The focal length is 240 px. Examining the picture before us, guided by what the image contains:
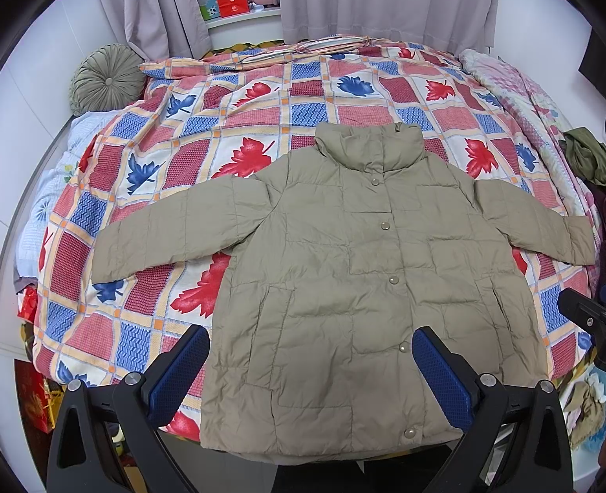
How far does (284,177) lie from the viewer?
0.46 meters

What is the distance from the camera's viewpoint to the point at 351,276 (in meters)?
0.36

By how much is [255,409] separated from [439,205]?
46.6 cm

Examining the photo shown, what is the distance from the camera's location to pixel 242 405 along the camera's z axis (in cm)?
27.2

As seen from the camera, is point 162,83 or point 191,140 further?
point 162,83

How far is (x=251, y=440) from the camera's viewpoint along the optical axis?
0.24m

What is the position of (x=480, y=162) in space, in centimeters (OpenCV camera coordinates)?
(44.4, -22.0, 46.6)

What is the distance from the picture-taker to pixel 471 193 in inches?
16.29

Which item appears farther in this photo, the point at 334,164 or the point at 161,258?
the point at 334,164

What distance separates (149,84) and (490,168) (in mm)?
1176

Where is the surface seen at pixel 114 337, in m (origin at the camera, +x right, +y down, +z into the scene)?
(-0.385, 0.179, 0.358)

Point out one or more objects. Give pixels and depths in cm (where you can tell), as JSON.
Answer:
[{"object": "large khaki puffer jacket", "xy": [346, 272], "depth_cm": 36.2}, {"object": "round grey-green cushion", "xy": [107, 83]}]

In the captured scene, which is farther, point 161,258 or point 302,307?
point 161,258

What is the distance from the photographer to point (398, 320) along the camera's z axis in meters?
0.31

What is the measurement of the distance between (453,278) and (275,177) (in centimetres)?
37.1

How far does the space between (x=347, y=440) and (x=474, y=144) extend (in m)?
0.70

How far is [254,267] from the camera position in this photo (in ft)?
1.24

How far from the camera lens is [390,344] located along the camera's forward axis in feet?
0.97
